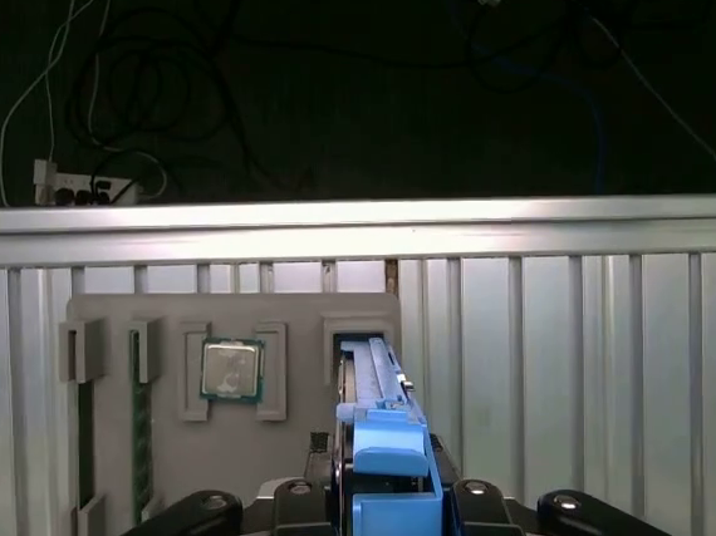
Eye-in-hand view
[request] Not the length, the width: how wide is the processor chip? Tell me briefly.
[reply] The width across the processor chip works out to 1.4 inches.
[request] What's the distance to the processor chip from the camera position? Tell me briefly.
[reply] From the lens, the processor chip is about 11.6 inches away.
